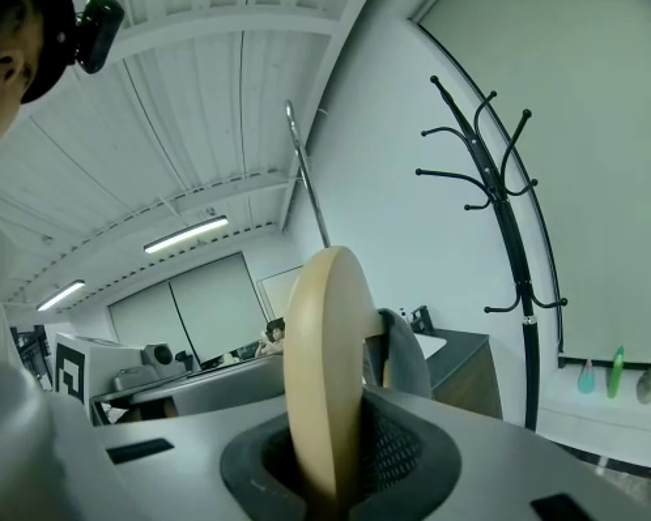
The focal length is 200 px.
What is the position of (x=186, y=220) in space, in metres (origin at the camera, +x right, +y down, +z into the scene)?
(-1.989, -0.616, 2.574)

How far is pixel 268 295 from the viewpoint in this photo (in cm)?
364.3

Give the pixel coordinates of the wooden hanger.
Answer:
(320, 344)

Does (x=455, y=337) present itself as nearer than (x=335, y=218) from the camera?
Yes

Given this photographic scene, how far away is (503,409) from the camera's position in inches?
26.77

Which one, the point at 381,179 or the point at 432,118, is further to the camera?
the point at 381,179

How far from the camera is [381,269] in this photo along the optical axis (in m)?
1.555

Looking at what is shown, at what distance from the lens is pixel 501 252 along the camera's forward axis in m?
0.661

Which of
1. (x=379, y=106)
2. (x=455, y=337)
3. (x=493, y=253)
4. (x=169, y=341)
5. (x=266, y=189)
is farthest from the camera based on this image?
(x=169, y=341)

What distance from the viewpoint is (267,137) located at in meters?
1.915

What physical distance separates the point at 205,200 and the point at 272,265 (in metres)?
2.017

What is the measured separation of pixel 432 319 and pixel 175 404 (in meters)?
1.355

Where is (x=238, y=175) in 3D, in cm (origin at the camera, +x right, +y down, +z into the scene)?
(-107.3, -105.7, 231.5)

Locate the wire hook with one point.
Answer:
(306,174)

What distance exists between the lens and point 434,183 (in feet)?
2.951

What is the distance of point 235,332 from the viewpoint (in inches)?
147.10

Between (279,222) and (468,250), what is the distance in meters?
3.653

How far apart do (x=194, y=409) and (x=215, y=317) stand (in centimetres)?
433.5

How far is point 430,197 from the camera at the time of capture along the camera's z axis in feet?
3.110
